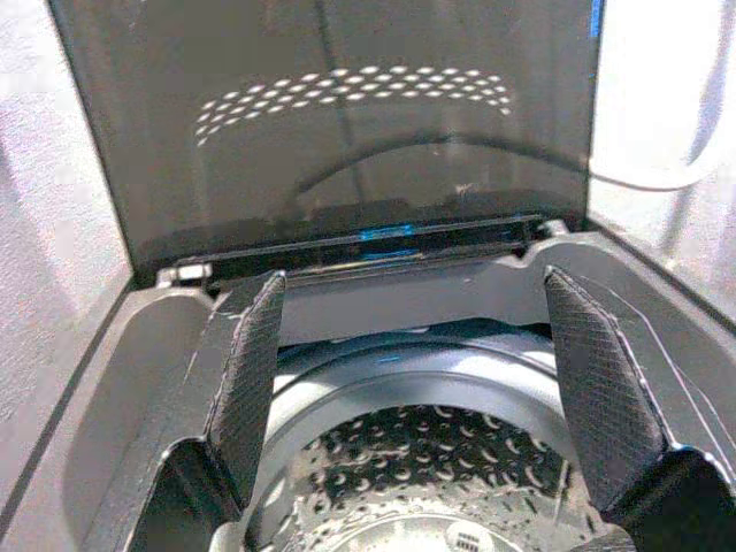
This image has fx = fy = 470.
> In the actual world, the drum seen at (426, 454) is how far from the point at (388, 147)?
Options: 91 centimetres | 42 centimetres
42 centimetres
> farther from camera: the point at (554, 153) or the drum seen at (426, 454)?
Options: the drum seen at (426, 454) | the point at (554, 153)
the drum seen at (426, 454)
> Say the depth of the point at (535, 38).
Options: 68 centimetres | 122 centimetres | 22 centimetres | 38 centimetres
38 centimetres
> i need the depth for the point at (7, 497)
Options: 13 centimetres | 22 centimetres
22 centimetres
> how far is the point at (216, 45) from the point at (328, 376) in real life
Options: 34 centimetres | 3 centimetres | 16 centimetres | 7 centimetres
34 centimetres
> Nearer to camera: the point at (174, 128), or the point at (328, 376)?
Options: the point at (174, 128) | the point at (328, 376)
the point at (174, 128)
